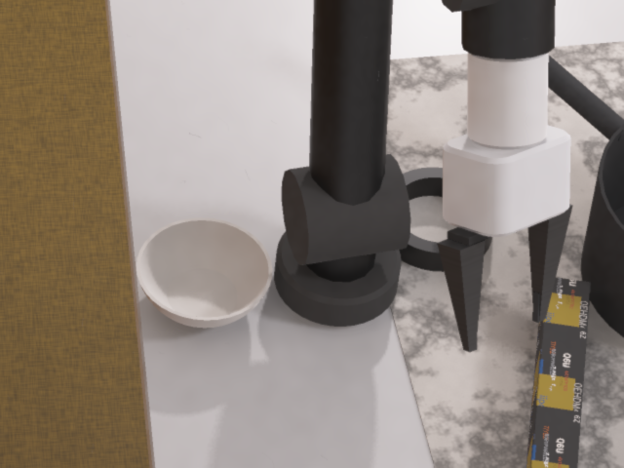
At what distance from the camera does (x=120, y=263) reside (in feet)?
10.940

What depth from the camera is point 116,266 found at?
3.331 m

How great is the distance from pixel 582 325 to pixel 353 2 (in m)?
0.352

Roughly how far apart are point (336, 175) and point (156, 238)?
0.604ft

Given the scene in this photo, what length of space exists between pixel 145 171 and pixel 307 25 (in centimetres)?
24.2

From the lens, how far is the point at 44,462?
10.229 ft

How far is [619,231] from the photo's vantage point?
2.171m

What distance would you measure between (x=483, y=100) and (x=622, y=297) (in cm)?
50.7

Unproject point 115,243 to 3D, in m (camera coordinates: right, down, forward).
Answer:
(-0.248, 0.012, 3.357)

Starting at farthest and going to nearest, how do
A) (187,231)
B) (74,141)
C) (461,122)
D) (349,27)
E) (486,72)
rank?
1. (74,141)
2. (461,122)
3. (187,231)
4. (349,27)
5. (486,72)

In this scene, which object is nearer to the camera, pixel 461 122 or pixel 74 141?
pixel 461 122

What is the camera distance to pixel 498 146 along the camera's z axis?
5.747 ft

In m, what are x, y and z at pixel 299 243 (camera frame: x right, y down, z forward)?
(-0.010, 0.008, 2.173)

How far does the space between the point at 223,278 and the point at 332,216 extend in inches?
5.69

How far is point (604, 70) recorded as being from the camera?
2455mm

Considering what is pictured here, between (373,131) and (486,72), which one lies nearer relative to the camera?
(486,72)

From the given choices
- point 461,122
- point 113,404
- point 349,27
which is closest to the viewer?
point 349,27

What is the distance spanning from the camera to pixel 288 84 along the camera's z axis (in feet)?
7.912

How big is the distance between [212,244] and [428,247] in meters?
0.184

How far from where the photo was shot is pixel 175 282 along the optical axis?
223.6 cm

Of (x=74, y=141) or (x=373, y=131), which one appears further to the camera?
(x=74, y=141)

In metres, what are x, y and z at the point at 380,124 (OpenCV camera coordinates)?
(0.055, -0.087, 2.116)

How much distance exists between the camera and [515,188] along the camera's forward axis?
1.749 m
